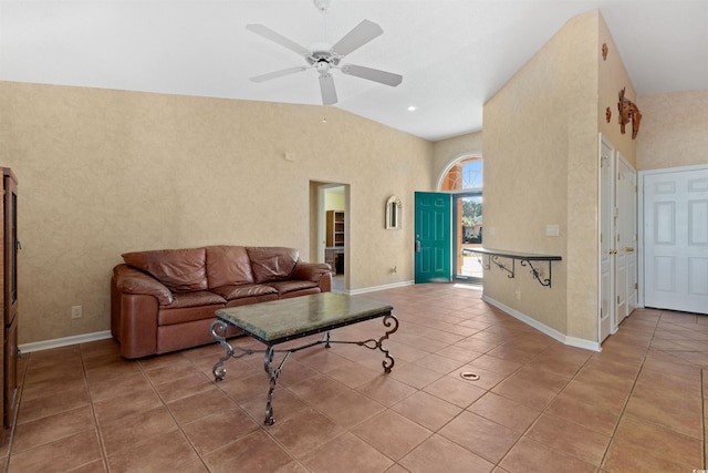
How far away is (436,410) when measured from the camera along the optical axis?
7.11 ft

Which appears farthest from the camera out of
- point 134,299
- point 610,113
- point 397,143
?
point 397,143

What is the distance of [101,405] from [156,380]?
0.41 metres

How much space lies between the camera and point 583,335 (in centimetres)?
328

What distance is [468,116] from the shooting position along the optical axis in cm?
607

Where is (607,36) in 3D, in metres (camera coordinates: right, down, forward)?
(2.61, -2.06, 3.46)

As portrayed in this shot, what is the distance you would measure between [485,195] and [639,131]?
234cm

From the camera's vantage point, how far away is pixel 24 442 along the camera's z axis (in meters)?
1.86

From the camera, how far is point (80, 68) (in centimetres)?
321

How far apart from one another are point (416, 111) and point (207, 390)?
201 inches

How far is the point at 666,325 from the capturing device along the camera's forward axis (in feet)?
13.4

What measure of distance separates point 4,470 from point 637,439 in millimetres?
3312

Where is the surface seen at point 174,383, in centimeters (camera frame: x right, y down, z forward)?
(-138, 113, 258)

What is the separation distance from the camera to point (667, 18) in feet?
10.7

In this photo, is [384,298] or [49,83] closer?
[49,83]

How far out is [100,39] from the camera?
2848mm

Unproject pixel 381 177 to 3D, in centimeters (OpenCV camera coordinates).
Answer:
(53, -115, 657)

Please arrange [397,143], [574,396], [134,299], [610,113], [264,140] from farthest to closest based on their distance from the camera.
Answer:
1. [397,143]
2. [264,140]
3. [610,113]
4. [134,299]
5. [574,396]

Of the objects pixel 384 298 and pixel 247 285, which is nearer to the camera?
pixel 247 285

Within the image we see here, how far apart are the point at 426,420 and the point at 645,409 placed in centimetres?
145

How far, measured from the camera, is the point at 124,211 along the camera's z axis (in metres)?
3.78

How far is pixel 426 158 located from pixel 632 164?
12.2ft

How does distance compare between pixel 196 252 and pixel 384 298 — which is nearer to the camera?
pixel 196 252
